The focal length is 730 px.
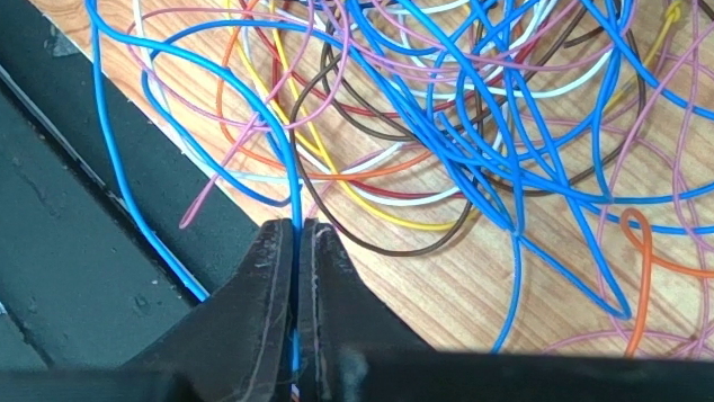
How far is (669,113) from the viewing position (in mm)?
230

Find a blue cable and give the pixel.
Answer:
(291, 198)

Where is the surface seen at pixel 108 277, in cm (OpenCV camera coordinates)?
(-10.0, 3.1, 28.6)

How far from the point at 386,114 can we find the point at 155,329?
0.120 m

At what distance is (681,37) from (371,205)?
0.112 metres

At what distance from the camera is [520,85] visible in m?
0.228

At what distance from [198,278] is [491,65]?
136 mm

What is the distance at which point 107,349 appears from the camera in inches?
11.06

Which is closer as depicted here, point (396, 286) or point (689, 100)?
point (689, 100)

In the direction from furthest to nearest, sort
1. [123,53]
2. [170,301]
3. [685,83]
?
[123,53] > [170,301] > [685,83]

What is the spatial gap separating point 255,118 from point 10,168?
0.121 m

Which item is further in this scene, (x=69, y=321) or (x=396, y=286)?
(x=69, y=321)

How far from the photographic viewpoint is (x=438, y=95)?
0.248 m

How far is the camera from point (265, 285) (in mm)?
106

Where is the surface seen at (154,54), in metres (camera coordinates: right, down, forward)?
(-0.084, -0.060, 0.291)

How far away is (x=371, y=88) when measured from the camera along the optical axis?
0.856 ft

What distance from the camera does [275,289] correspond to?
10.5cm

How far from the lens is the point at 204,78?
0.930ft
